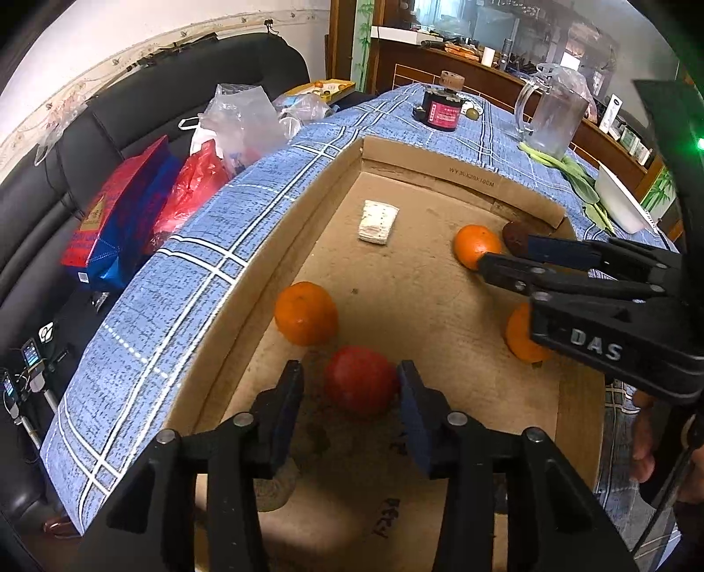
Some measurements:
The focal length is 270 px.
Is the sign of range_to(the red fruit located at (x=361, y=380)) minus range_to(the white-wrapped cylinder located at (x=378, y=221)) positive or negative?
Negative
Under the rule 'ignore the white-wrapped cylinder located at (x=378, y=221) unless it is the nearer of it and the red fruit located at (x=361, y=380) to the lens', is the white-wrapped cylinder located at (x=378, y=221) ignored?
Yes
